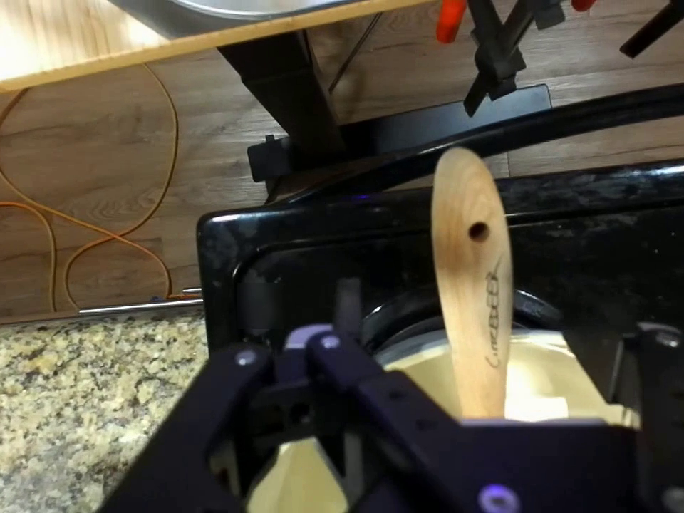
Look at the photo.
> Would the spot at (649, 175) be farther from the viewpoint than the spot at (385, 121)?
no
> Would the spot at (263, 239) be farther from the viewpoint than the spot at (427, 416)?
yes
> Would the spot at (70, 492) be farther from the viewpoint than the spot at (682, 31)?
no
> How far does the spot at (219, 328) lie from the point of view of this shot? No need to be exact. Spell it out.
thirty-one centimetres
